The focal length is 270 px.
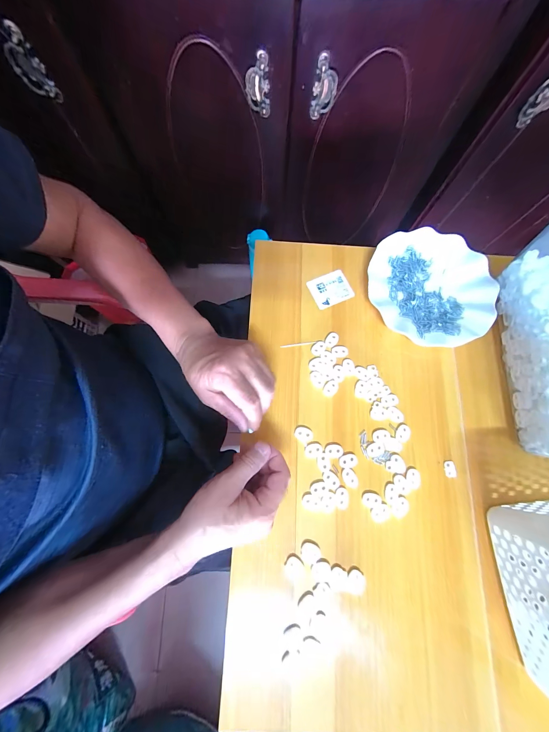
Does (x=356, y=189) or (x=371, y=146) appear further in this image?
(x=356, y=189)

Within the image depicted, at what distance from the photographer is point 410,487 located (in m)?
0.337

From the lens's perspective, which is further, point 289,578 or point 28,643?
point 289,578

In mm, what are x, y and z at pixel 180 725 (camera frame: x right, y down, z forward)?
(-210, 806, 598)

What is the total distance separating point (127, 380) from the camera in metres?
0.351

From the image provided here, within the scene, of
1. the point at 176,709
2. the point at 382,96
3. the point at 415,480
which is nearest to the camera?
the point at 415,480

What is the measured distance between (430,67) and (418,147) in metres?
0.129

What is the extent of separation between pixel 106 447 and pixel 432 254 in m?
0.513

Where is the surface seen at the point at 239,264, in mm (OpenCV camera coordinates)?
(-125, -362, 950)

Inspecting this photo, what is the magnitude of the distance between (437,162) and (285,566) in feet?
2.587

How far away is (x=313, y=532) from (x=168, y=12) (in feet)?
2.369

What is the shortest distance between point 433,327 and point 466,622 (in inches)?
13.91

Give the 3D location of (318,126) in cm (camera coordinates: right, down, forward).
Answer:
(8.7, -47.1, 52.4)

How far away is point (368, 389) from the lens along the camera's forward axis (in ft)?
1.206

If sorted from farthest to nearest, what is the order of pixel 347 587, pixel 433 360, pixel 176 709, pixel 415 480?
pixel 176 709
pixel 433 360
pixel 415 480
pixel 347 587

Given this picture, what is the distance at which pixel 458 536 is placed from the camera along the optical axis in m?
0.328

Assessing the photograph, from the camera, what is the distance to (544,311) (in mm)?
331

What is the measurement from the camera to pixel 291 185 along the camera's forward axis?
2.154 ft

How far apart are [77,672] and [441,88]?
1.385 meters

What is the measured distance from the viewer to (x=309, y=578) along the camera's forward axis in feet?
1.019

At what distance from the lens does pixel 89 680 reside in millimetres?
606

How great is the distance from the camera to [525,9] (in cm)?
36.9

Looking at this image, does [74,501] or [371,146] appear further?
[371,146]
